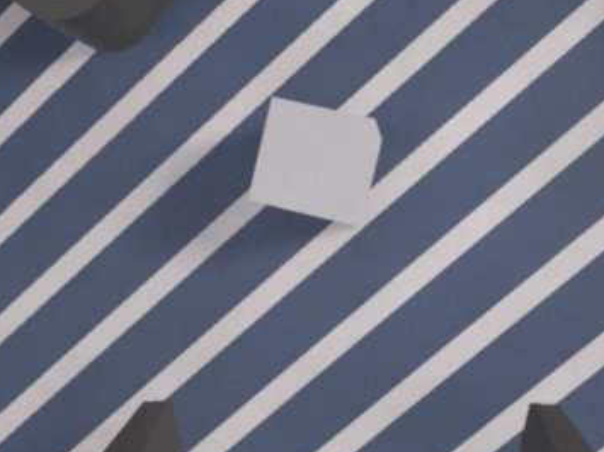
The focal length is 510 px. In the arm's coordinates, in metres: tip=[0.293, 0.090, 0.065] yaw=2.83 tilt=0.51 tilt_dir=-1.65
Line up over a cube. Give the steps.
Cube: pixel (317, 162)
Spot straight below the gripper: (379, 340)
Error right in the image ≈ -0.016 m
Error up in the image ≈ 0.055 m
Image right, in the arm's axes = (cos(yaw), sin(yaw)) = (cos(2.83), sin(2.83)) = (-0.952, 0.307)
Image up, in the arm's axes = (-sin(yaw), cos(yaw)) = (-0.307, -0.952)
Move = error right × image right + error up × image up = -0.016 × (-0.952, 0.307) + 0.055 × (-0.307, -0.952) = (-0.002, -0.057) m
Target = tip + move = (0.293, 0.090) + (-0.002, -0.057) = (0.291, 0.033) m
Distance to move = √((-0.002)² + (-0.057)²) = 0.057 m
Lined up before moving (within 0.02 m)? 0.057 ≥ 0.02, so no
